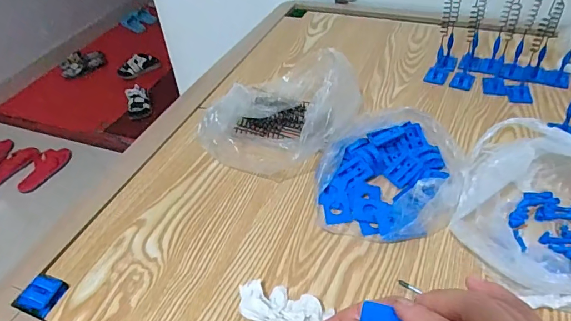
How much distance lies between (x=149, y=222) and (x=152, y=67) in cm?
214.3

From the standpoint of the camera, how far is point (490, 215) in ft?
1.625

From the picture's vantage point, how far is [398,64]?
0.782m

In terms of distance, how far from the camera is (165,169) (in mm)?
613

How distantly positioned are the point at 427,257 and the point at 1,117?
2.633m

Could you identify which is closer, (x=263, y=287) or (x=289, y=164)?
(x=263, y=287)

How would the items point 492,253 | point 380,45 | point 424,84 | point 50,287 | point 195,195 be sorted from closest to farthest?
point 492,253
point 50,287
point 195,195
point 424,84
point 380,45

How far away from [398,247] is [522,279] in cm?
12.8

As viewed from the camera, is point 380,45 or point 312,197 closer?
point 312,197

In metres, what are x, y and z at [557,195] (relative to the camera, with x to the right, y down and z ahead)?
(0.341, 0.044, 0.529)

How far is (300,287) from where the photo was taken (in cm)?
45.8

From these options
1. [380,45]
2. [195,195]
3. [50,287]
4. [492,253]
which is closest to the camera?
[492,253]

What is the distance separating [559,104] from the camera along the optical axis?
0.662 metres

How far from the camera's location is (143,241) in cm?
51.6

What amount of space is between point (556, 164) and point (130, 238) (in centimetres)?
53.7

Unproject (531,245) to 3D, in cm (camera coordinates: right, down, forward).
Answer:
(27.6, 9.5, 47.4)

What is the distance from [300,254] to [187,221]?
15.0 centimetres

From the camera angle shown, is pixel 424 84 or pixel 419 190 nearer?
pixel 419 190

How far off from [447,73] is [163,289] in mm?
569

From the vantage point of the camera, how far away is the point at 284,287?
1.473 ft

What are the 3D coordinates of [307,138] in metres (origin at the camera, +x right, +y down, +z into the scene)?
(0.029, -0.028, 0.549)

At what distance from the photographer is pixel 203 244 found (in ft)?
1.659

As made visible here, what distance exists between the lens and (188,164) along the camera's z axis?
61.4 cm
